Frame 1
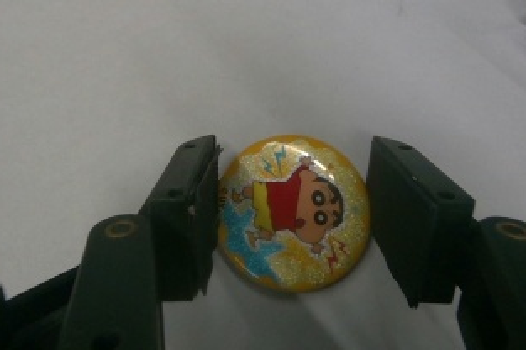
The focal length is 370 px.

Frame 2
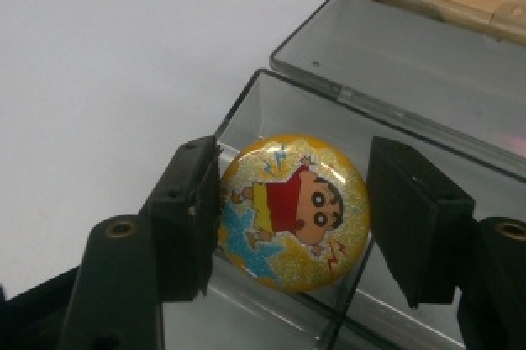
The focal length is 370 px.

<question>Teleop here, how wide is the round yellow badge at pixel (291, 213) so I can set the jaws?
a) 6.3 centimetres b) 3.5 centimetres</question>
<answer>b</answer>
